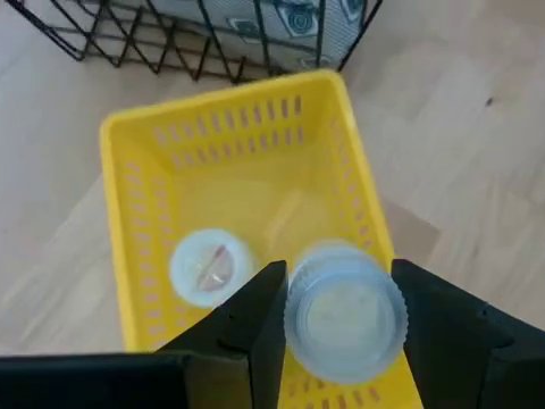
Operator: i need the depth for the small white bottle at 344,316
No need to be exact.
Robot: 4 inches
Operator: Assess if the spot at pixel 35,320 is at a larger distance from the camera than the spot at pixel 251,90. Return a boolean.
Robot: true
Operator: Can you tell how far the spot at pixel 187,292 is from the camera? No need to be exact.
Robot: 6 inches
